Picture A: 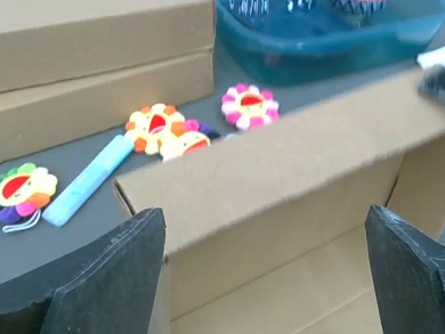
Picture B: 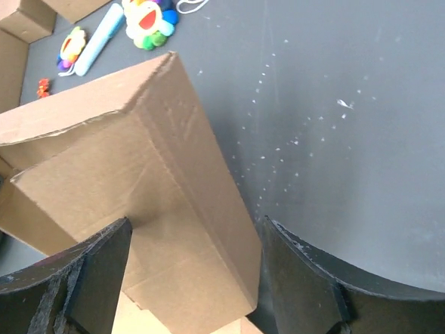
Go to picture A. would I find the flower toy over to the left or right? left
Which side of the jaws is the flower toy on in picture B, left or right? left
